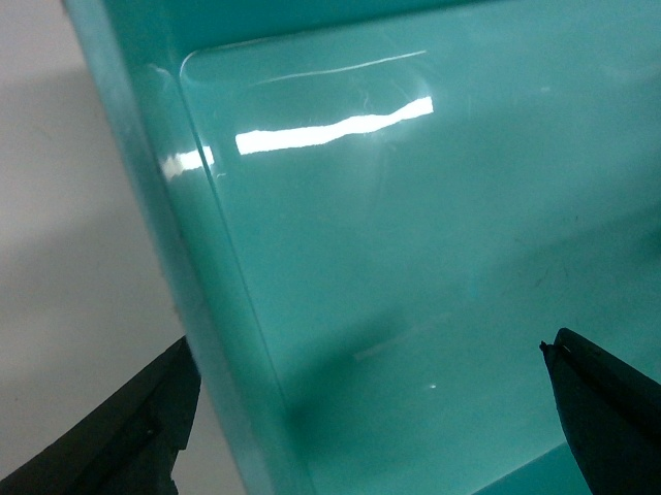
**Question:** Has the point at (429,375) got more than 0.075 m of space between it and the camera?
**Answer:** Yes.

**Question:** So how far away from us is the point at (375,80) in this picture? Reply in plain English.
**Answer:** Estimated at 0.161 m.

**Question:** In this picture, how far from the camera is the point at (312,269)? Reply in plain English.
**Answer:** Looks like 0.160 m.

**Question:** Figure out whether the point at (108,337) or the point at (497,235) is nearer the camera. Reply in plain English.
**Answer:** I'd say the point at (108,337).

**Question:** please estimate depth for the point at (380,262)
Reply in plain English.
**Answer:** The camera is 0.168 m from the point at (380,262).

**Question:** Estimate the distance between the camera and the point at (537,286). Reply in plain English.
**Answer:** About 0.195 m from the camera.

